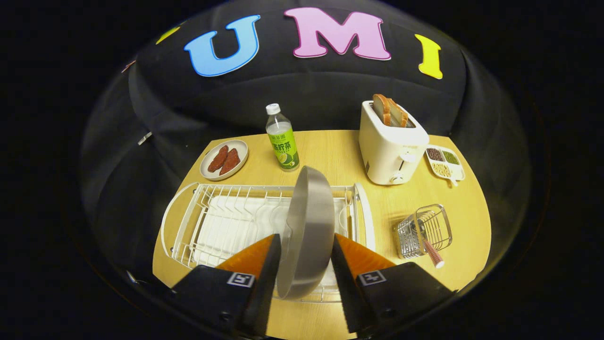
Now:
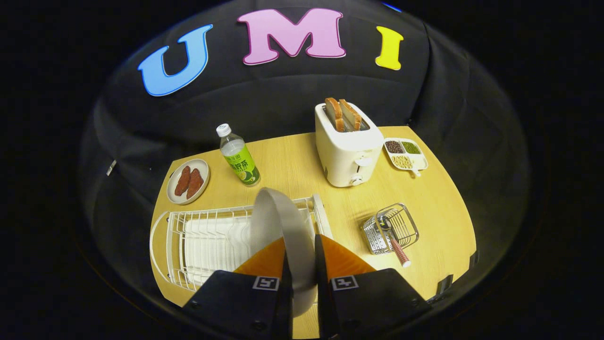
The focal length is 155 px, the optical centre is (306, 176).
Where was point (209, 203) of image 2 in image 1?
[242, 182]
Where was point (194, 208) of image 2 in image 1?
[226, 183]
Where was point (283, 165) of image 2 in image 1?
[325, 156]
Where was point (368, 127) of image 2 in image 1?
[414, 126]
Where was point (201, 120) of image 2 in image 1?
[246, 104]
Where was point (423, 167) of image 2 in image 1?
[461, 178]
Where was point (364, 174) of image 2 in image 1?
[405, 174]
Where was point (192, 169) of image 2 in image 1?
[231, 148]
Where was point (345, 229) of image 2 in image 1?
[378, 227]
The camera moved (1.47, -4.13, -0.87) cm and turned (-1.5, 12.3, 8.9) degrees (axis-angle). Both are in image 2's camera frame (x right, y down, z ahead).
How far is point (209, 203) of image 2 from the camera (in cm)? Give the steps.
Same point in image 1: (242, 182)
Lens distortion: too large to triangulate
Depth by eye ~ 37.7 cm
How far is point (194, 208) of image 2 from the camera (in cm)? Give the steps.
Same point in image 1: (226, 183)
Lens distortion: too large to triangulate
Depth by eye ~ 36.2 cm
